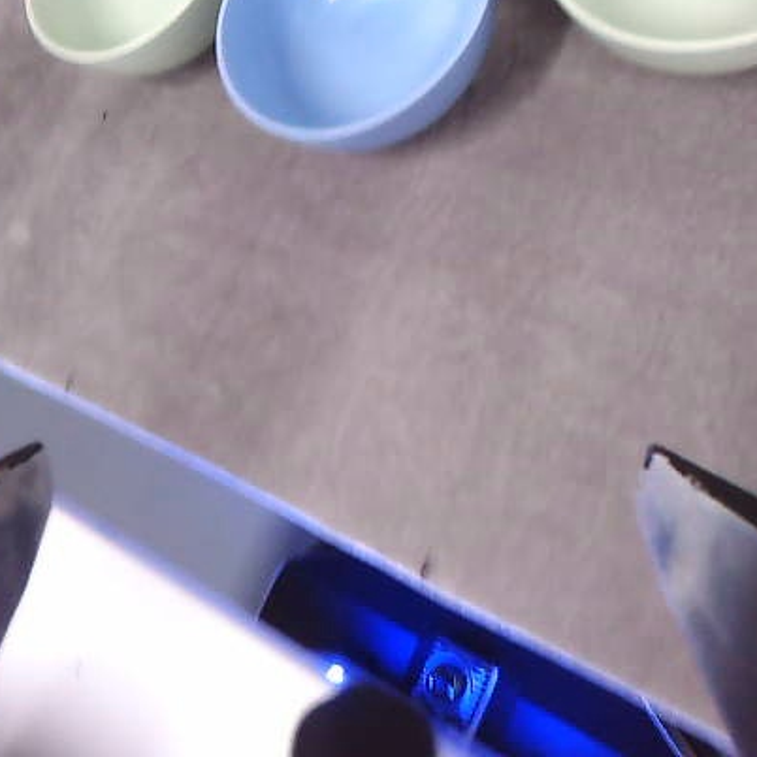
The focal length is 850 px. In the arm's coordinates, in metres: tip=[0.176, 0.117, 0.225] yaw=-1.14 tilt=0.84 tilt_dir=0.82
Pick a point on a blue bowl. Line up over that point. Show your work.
Blue bowl: pixel (358, 2)
Where the gripper would land: (570, 579)
Error right in the image ≈ -0.079 m
Error up in the image ≈ 0.283 m
Image right, in the arm's axes = (cos(yaw), sin(yaw)) = (cos(-1.14), sin(-1.14)) = (0.418, -0.909)
Image up, in the arm's axes = (-sin(yaw), cos(yaw)) = (0.909, 0.418)
Move = error right × image right + error up × image up = -0.079 × (0.418, -0.909) + 0.283 × (0.909, 0.418) = (0.224, 0.190) m
New position = tip + move = (0.176, 0.117) + (0.224, 0.190) = (0.400, 0.307) m
Length of the move = √(0.224² + 0.190²) = 0.294 m
Lined up to begin with (within 0.02 m)? 0.294 ≥ 0.02, so no
